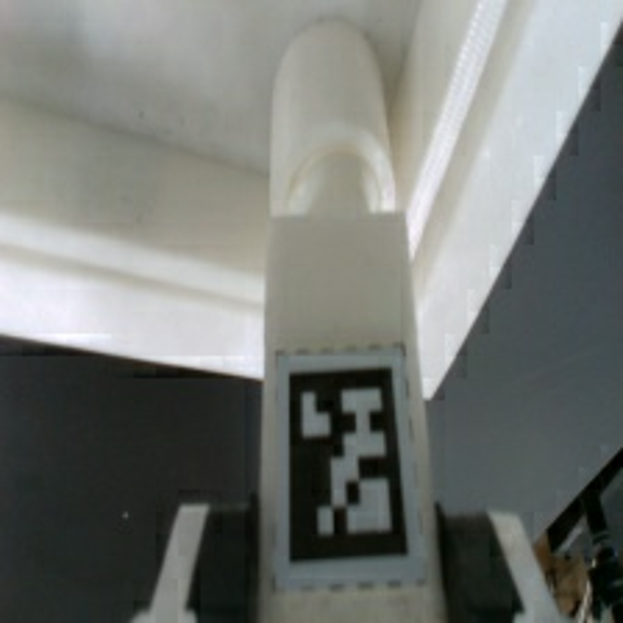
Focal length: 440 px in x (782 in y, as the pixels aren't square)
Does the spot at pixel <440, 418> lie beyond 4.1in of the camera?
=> yes
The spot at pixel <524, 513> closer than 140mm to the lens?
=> no
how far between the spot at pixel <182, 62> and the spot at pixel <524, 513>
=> Close to 25.7cm.
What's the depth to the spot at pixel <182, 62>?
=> 12.5cm or so.
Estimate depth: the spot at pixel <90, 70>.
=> It's about 12.4cm away.
